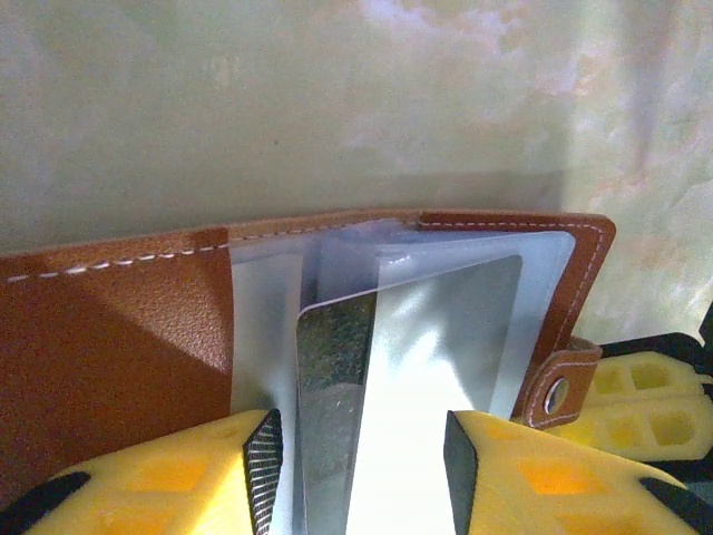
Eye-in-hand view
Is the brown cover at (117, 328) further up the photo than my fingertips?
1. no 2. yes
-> 2
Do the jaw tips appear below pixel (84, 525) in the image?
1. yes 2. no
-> 2
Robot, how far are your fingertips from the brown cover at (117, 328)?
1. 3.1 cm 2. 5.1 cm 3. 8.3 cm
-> 2
